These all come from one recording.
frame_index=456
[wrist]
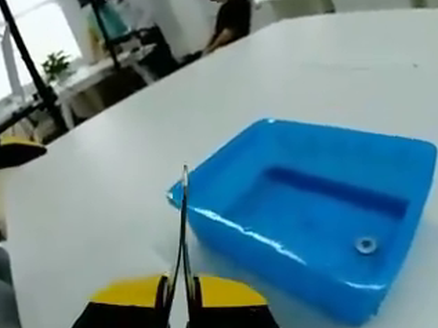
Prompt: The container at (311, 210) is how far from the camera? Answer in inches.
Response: 8.8 in

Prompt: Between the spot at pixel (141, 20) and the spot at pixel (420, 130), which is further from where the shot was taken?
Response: the spot at pixel (141, 20)

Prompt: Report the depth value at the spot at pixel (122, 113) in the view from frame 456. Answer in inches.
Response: 25.5 in

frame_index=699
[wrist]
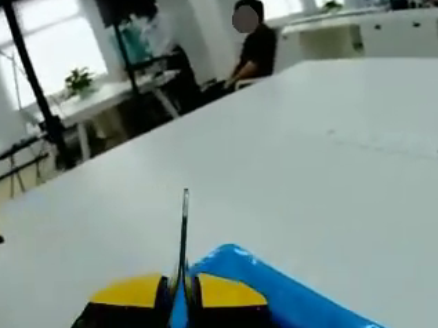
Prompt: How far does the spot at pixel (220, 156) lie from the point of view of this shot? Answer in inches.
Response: 20.2 in

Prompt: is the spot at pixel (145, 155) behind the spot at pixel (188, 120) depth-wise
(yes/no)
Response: no

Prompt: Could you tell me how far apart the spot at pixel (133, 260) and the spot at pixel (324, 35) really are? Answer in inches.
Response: 124.6 in

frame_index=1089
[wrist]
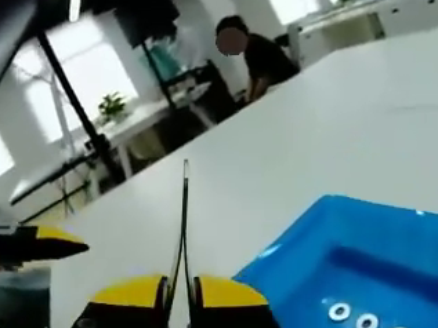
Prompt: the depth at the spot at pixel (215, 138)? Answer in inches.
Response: 28.5 in

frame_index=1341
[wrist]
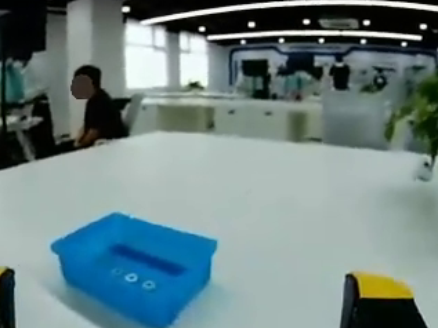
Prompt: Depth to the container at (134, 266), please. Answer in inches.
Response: 13.9 in

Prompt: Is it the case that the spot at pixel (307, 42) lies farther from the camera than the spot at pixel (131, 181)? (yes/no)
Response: yes

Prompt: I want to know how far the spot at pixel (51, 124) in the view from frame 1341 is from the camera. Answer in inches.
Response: 94.1 in

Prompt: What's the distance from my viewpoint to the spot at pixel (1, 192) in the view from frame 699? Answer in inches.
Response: 116.4 in

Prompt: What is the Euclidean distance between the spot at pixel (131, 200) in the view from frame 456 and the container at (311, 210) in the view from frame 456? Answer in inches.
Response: 7.8 in

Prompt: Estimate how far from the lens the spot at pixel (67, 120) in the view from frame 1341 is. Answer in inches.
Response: 167.1 in

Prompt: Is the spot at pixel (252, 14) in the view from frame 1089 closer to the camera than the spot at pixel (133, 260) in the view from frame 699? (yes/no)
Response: no

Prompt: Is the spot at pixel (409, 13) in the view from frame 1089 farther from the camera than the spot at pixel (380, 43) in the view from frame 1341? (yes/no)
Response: no

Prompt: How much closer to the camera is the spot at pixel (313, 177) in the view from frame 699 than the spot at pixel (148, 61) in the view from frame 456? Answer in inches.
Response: 75.2 in

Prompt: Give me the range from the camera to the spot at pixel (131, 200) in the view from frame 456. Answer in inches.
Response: 12.7 in

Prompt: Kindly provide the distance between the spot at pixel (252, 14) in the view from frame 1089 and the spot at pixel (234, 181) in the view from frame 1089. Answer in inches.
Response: 151.1 in

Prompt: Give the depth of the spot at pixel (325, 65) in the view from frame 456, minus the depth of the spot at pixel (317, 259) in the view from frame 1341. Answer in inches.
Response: 4.6 in

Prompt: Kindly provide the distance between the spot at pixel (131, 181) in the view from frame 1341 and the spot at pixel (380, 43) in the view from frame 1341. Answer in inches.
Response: 212.5 in

